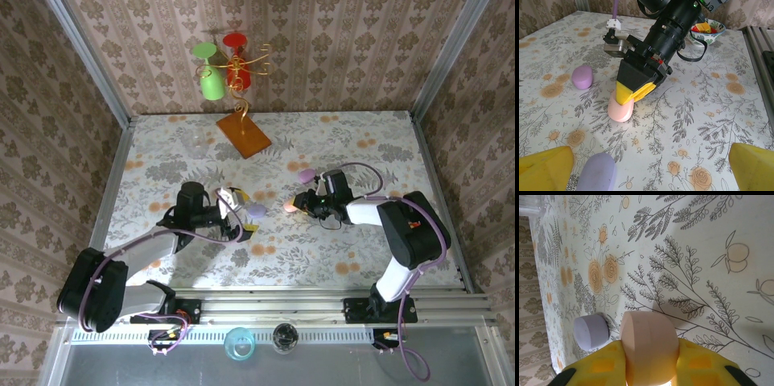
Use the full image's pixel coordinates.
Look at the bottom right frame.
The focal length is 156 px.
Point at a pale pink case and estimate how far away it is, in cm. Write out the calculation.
Position in the image: (648, 348)
Edges: (623, 348), (678, 348)
Apparent span = 678 - 623 = 55 px
Real span ≈ 2.8 cm
Distance = focal length * real span / apparent span = 156 * 2.8 / 55 = 7.9 cm
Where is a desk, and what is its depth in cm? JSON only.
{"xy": [710, 254], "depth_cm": 8.2}
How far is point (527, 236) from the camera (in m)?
0.61
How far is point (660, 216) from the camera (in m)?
0.10
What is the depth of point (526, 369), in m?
0.60
